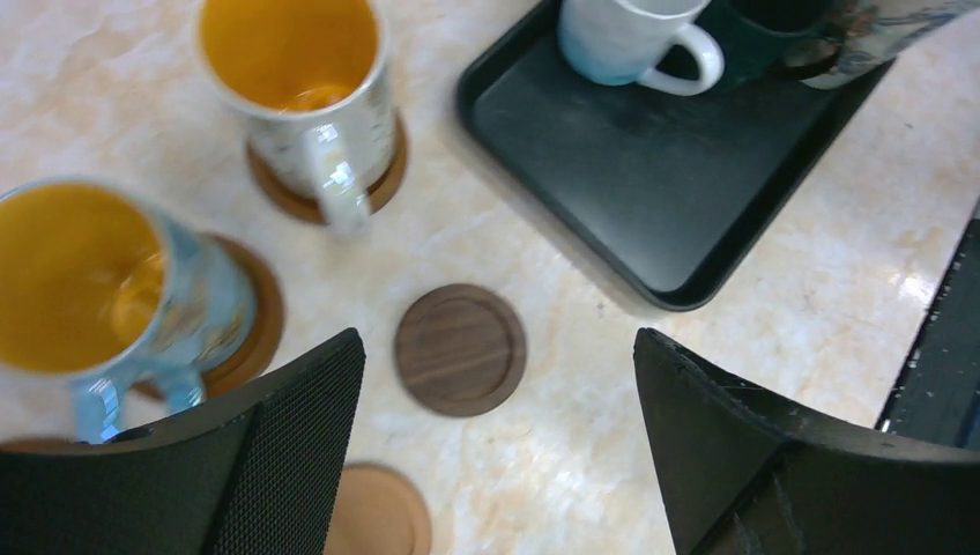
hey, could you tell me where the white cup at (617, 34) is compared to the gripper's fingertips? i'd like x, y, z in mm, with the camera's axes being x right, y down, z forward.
(80, -181, 181)
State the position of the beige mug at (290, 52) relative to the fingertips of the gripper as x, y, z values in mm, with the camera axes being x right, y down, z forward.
(-116, -144, 126)
